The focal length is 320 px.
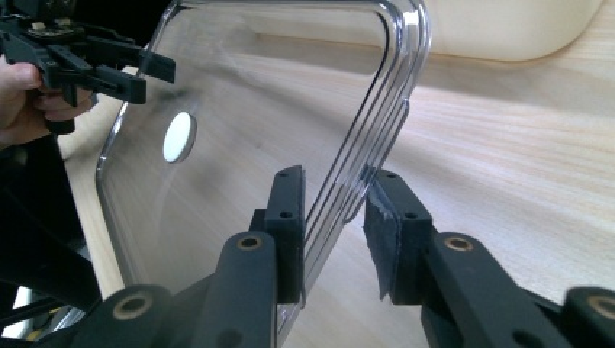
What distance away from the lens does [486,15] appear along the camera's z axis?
0.14 metres

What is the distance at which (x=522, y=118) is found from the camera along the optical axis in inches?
5.71

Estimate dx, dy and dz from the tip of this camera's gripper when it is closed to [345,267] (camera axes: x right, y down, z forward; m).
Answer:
(0.009, 0.037, 0.033)

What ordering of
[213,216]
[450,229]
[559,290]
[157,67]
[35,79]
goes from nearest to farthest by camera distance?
[559,290] < [450,229] < [213,216] < [35,79] < [157,67]

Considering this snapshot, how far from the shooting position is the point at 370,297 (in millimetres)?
133

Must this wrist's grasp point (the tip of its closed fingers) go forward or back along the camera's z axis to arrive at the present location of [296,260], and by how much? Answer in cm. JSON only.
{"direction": "back", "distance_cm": 3.7}

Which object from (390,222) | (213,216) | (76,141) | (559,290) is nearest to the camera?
(390,222)

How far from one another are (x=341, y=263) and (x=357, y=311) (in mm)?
23

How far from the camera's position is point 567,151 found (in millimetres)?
128

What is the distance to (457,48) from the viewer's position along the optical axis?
0.17 metres

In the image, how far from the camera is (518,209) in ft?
0.41

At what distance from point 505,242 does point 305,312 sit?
0.290 ft

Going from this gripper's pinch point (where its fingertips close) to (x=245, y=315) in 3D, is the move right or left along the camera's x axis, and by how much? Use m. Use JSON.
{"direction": "left", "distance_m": 0.019}

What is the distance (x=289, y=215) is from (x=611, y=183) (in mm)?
123

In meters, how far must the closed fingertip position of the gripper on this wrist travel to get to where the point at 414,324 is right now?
0.06

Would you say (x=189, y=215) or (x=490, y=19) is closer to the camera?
(x=490, y=19)

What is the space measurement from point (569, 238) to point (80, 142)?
505 mm

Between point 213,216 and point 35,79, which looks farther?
point 35,79

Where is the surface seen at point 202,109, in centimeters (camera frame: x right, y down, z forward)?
(-9.7, -5.9, 29.2)

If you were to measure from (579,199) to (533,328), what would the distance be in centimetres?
9.8

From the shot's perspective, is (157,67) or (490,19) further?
(157,67)

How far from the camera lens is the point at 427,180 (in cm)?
15.1

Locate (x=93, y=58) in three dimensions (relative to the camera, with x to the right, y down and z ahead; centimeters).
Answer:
(-21.2, -11.4, 31.0)

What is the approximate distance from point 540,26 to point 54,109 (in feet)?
1.33

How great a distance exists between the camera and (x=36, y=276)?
441 mm

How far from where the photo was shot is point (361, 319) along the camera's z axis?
0.13 m

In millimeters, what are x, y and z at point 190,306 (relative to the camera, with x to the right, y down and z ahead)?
(-23, 26, 61)
